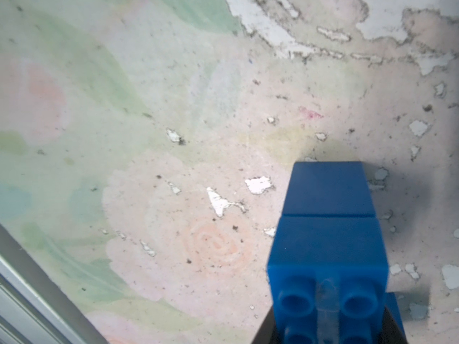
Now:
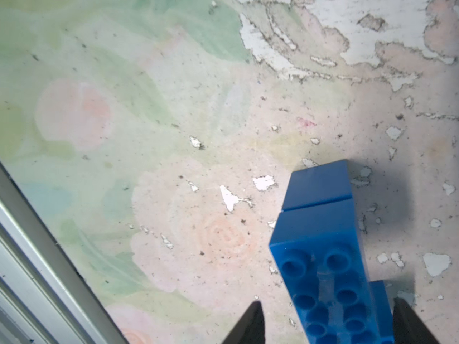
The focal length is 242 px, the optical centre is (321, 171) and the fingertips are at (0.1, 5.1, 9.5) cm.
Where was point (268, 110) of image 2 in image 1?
[262, 97]
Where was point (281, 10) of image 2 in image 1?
out of view
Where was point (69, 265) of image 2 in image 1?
[39, 272]
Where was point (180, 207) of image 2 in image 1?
[161, 211]
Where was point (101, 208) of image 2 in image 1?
[68, 211]
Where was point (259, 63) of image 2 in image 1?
[250, 36]
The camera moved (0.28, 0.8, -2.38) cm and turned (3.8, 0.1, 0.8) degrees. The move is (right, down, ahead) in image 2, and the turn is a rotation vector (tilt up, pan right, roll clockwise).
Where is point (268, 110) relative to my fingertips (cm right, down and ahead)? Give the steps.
Match in image 1: (262, 97)
Lens distortion: small
With the camera's turn undone = (262, 97) rotated by (-3.8, -0.1, -0.8) degrees = (262, 115)
Disparity in x = 262 - 268 = -6 px, too small to triangulate
Depth by eye ~ 12.4 cm
Right of the camera ~ -2.7 cm
Down from the camera ~ -2.9 cm
Offset = (right, down, depth) - fingertips = (-2.7, -2.9, 12.4) - (0.1, 5.1, 9.5) = (-2.8, -8.0, 2.9) cm
Would the fingertips close on that exact spot? no
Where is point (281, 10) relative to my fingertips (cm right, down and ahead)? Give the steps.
Match in image 1: out of view, so can't triangulate
Depth by eye ~ 10.8 cm
Right of the camera ~ -1.8 cm
Down from the camera ~ -6.7 cm
Offset = (right, down, depth) - fingertips = (-1.8, -6.7, 10.8) - (0.1, 5.1, 9.5) = (-1.9, -11.8, 1.3) cm
Would the fingertips close on that exact spot? no
